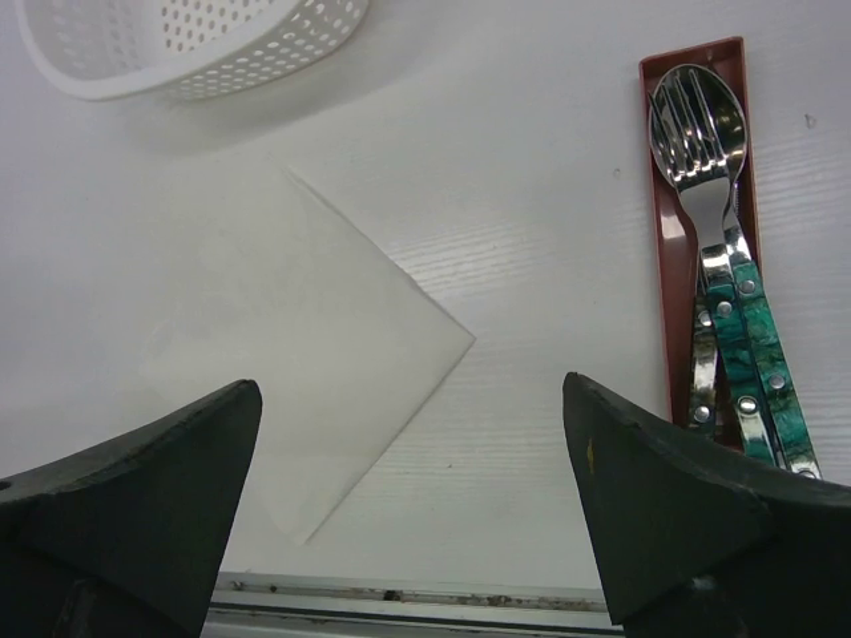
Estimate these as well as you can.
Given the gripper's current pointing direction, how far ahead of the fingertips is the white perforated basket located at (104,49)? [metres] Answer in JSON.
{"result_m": 0.301}
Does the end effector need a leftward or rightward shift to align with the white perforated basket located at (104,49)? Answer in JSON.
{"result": "left"}
